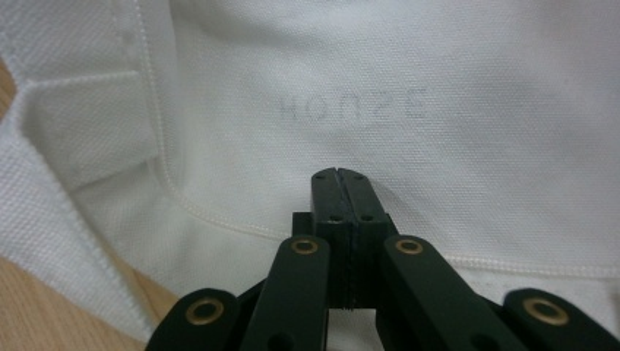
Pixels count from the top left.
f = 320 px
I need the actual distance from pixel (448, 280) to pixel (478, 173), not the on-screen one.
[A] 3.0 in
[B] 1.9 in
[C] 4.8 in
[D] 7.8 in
A
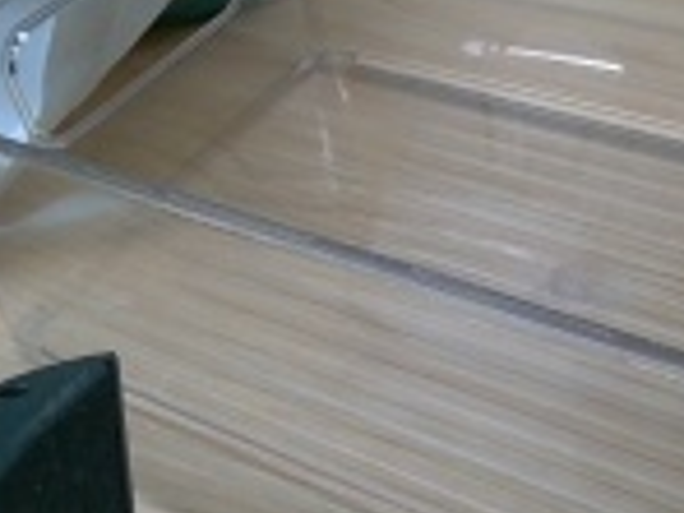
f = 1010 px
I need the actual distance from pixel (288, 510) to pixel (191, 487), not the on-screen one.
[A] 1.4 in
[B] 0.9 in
B
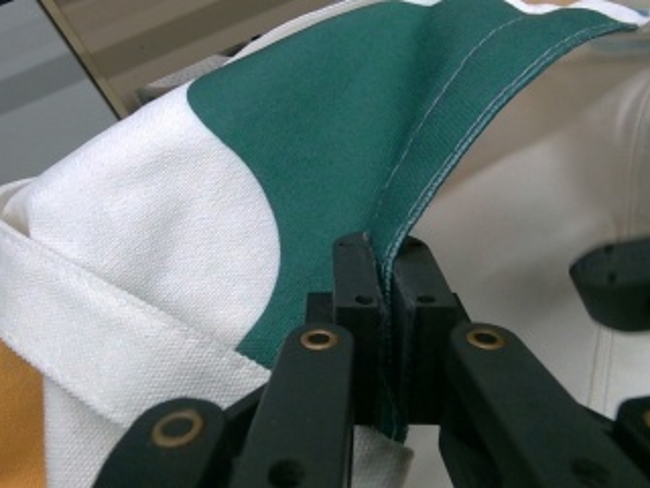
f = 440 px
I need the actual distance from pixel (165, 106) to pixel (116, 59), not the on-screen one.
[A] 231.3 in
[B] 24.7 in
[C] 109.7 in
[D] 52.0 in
D
